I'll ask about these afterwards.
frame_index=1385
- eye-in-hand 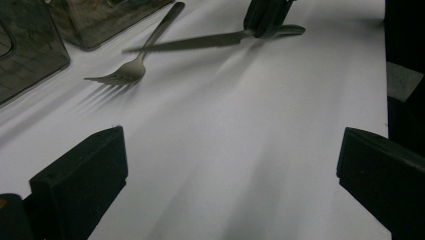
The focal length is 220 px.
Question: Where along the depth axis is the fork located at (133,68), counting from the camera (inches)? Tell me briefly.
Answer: Depth: 7.7 in.

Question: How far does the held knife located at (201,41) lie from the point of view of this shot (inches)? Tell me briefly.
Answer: Depth: 9.1 in.

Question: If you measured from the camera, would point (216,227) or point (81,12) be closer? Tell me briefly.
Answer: Looks like point (216,227).

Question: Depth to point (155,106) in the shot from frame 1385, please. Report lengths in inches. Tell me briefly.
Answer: Looks like 6.8 in.

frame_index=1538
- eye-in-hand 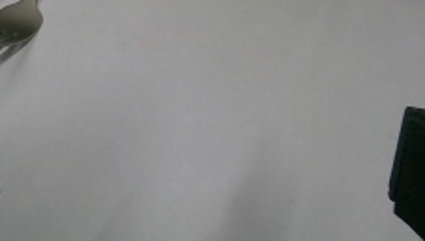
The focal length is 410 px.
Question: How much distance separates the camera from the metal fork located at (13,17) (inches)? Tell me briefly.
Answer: 7.2 in, roughly.

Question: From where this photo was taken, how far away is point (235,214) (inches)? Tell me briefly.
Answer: Approximately 5.9 in.

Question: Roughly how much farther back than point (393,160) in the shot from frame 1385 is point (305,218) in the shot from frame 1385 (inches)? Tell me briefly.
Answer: by 2.8 in

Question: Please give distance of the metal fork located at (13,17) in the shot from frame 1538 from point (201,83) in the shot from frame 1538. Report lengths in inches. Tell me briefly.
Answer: My estimate is 3.8 in.

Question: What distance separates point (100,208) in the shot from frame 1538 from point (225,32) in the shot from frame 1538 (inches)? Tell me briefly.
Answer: Roughly 4.4 in.

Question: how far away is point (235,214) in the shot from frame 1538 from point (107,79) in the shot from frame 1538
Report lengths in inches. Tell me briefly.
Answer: Estimated: 3.1 in.

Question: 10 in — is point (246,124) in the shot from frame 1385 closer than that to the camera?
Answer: Yes.

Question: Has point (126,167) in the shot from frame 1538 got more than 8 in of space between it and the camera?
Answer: No.

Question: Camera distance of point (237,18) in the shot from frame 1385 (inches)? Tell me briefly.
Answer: I'd estimate 10.9 in.

